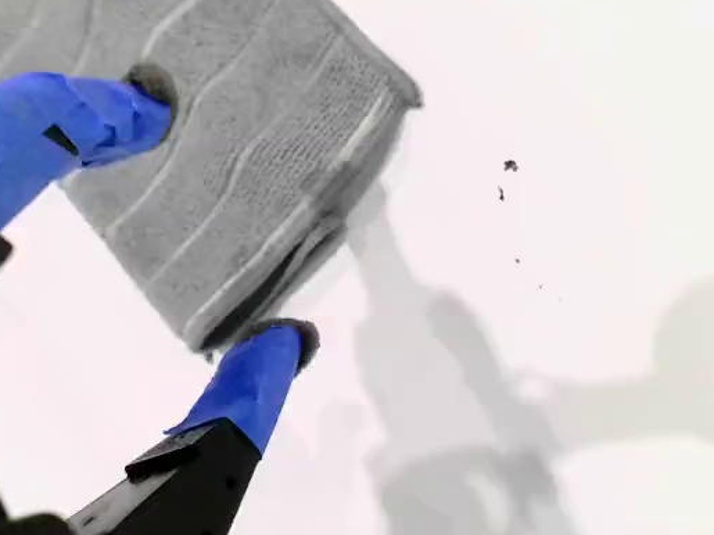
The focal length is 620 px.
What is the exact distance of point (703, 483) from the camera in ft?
0.514

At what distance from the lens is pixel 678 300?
0.153 metres

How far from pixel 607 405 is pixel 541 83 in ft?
0.278

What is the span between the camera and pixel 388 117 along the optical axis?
0.573 feet

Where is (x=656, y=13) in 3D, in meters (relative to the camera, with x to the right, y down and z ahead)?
(0.070, -0.059, 0.148)

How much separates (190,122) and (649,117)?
0.125 metres

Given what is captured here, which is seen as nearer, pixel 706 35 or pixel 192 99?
pixel 706 35

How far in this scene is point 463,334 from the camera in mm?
180

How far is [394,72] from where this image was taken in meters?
0.173

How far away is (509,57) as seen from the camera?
0.540ft

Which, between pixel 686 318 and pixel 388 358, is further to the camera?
pixel 388 358

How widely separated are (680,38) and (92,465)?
266mm

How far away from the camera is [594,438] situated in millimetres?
167

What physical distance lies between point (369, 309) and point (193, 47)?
95 millimetres

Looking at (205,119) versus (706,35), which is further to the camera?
(205,119)

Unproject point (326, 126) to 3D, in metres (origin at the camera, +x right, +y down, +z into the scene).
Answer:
(-0.009, -0.039, 0.176)

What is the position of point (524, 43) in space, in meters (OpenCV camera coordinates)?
(0.043, -0.057, 0.163)

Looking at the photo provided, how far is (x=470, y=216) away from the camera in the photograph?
0.175 meters

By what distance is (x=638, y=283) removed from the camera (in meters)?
0.157

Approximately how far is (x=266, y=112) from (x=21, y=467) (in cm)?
22.9
